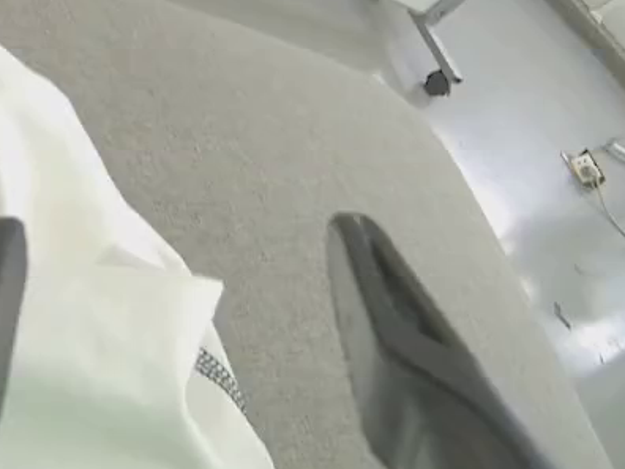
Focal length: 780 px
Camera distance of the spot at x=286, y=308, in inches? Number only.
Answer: 14.8
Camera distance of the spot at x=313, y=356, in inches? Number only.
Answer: 14.7
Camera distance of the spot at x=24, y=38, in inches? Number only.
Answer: 13.1
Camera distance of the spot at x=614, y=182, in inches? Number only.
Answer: 97.2
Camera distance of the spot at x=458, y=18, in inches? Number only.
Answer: 89.1
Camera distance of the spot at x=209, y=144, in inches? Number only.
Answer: 15.9
